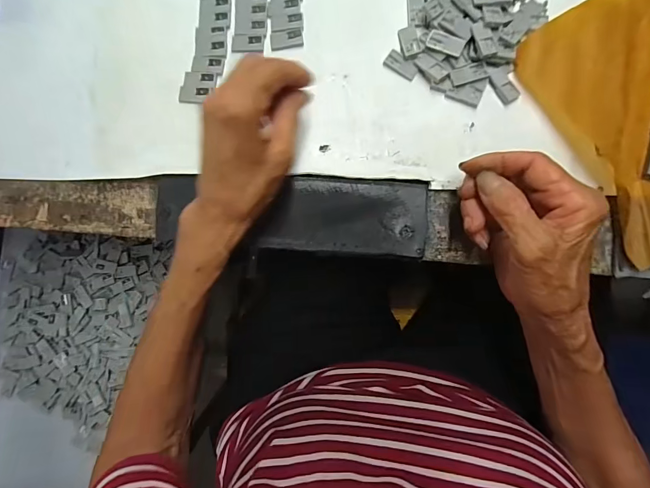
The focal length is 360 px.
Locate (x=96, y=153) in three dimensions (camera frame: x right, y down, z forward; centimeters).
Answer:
(-20.0, -7.9, 29.5)

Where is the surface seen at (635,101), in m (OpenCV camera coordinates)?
(0.239, -0.112, 0.297)

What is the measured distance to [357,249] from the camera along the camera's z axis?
284 mm

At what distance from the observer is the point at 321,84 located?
294 millimetres

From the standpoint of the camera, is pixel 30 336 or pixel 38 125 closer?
pixel 38 125

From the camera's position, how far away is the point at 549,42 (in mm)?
280

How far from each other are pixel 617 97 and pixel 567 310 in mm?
173

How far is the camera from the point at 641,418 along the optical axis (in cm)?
92.2

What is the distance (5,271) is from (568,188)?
63.2cm

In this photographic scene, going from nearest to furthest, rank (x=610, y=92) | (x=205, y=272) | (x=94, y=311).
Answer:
(x=205, y=272), (x=610, y=92), (x=94, y=311)

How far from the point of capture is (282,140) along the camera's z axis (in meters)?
0.223

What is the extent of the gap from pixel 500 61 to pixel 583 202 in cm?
13.3

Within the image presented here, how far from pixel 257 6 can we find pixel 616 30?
284 millimetres

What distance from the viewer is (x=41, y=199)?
0.964ft

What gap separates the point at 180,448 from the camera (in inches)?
10.94

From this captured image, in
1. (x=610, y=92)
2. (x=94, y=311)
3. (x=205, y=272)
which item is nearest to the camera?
(x=205, y=272)

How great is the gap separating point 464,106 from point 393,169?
76 mm

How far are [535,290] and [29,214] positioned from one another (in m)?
0.393

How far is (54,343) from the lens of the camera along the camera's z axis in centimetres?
44.4

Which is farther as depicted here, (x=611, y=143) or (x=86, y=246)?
(x=86, y=246)

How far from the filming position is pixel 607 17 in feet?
0.944

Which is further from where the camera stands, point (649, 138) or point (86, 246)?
point (86, 246)

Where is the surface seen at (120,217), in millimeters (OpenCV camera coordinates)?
(-176, -23, 294)
